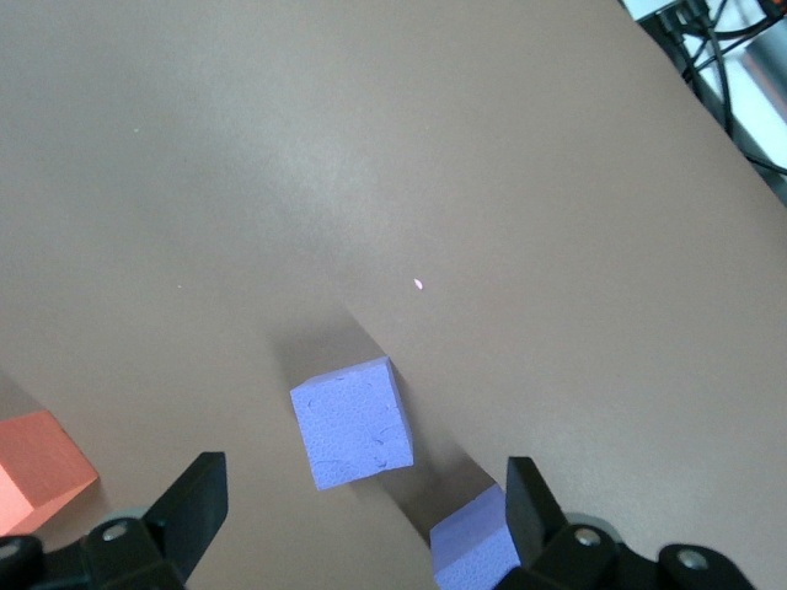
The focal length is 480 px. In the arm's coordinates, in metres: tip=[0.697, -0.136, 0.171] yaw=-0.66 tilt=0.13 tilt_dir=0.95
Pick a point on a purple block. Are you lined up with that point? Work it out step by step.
Purple block: at (348, 408)
Spot straight below the gripper: (381, 416)
Error right in the image ≈ -0.019 m
Error up in the image ≈ 0.005 m
Image right, in the arm's axes = (cos(yaw), sin(yaw)) = (cos(-0.66), sin(-0.66)) = (0.790, -0.613)
Image up, in the arm's axes = (-sin(yaw), cos(yaw)) = (0.613, 0.790)
Move = error right * image right + error up * image up = -0.019 * (0.790, -0.613) + 0.005 * (0.613, 0.790) = (-0.012, 0.016) m
Goal = tip + move = (0.697, -0.136) + (-0.012, 0.016) = (0.685, -0.120) m
Length of the move = sqrt((-0.012)^2 + 0.016^2) = 0.02000 m
Lined up (within 0.02 m)? 0.02000 >= 0.02, so no
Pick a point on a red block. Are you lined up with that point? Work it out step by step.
Red block: at (44, 470)
Spot straight below the gripper: (381, 416)
Error right in the image ≈ -0.222 m
Error up in the image ≈ -0.037 m
Image right, in the arm's axes = (cos(yaw), sin(yaw)) = (cos(-0.66), sin(-0.66)) = (0.790, -0.613)
Image up, in the arm's axes = (-sin(yaw), cos(yaw)) = (0.613, 0.790)
Move = error right * image right + error up * image up = -0.222 * (0.790, -0.613) + (-0.037) * (0.613, 0.790) = (-0.198, 0.107) m
Goal = tip + move = (0.697, -0.136) + (-0.198, 0.107) = (0.499, -0.029) m
Length of the move = sqrt((-0.198)^2 + 0.107^2) = 0.225 m
Lined up (within 0.02 m)? 0.225 >= 0.02, so no
